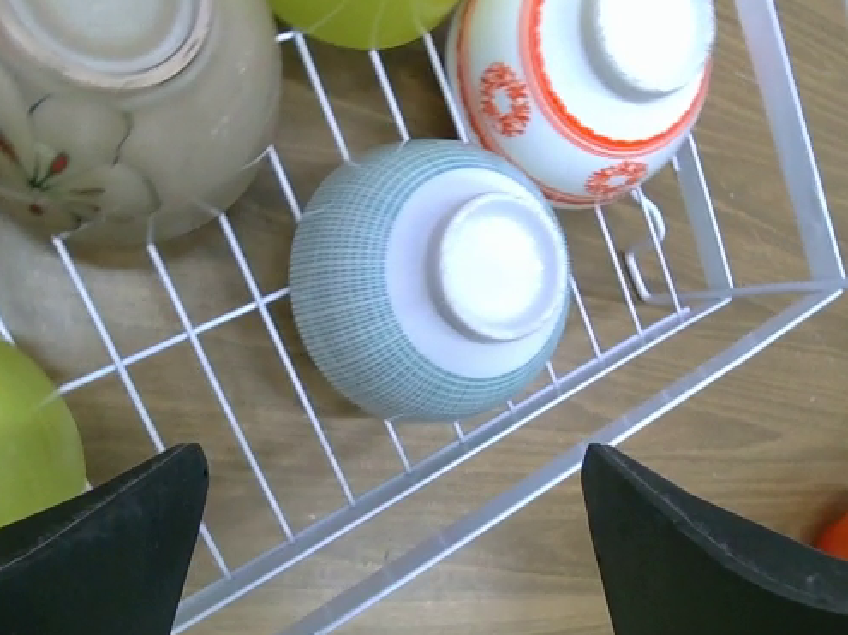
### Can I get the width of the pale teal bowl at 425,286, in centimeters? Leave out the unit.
9.7

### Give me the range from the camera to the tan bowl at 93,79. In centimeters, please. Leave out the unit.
16.4

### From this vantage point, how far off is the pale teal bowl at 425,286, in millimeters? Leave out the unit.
212

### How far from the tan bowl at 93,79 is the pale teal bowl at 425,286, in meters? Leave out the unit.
0.105

